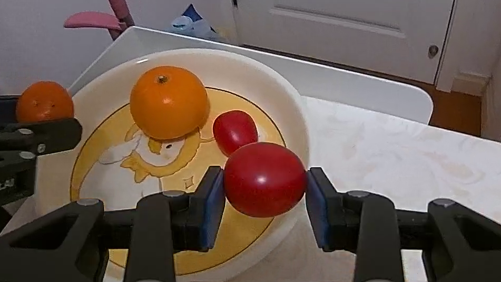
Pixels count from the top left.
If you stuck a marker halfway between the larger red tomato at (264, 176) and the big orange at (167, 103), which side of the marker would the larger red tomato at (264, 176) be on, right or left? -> Right
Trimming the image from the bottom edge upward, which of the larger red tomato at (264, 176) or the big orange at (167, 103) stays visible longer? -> The big orange
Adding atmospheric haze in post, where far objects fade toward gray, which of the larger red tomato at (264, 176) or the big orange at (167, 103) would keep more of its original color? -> The larger red tomato
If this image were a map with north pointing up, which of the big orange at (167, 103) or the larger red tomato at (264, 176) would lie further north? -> The big orange
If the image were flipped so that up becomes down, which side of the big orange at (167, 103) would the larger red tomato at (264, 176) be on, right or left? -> Right
